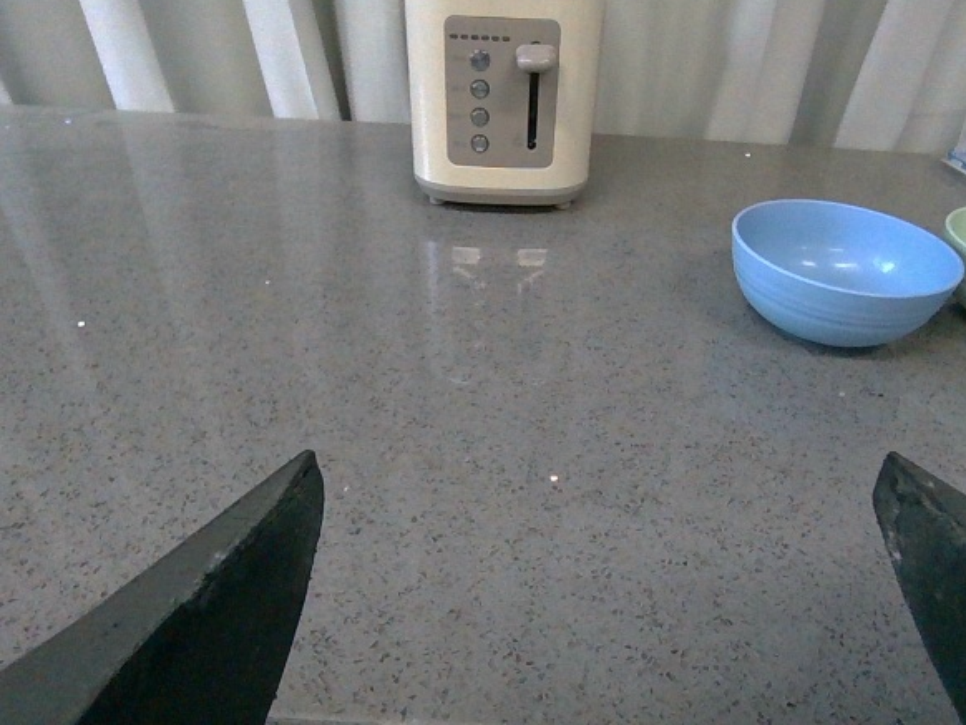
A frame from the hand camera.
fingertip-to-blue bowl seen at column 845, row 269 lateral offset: right by 0.212 m
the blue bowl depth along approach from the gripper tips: 0.345 m
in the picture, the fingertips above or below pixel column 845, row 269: below
